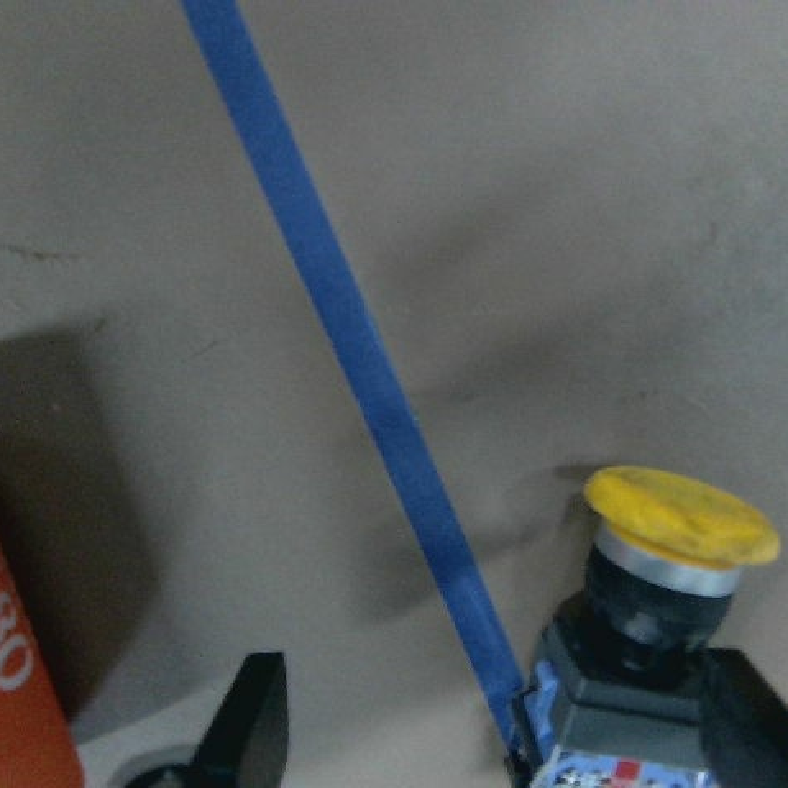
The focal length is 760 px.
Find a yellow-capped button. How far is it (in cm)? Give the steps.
Pixel: (672, 516)
Edge pixels: (584, 487), (779, 552)
Size in pixels = sqrt((779 - 584)^2 + (552 - 487)^2) = 206 px
Real size: about 3.8 cm
Depth = focal length * real size / size in pixels = 760 * 3.8 / 206 = 14.0 cm
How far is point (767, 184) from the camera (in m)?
0.167
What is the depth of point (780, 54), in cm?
16.3
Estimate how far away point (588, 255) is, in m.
0.165
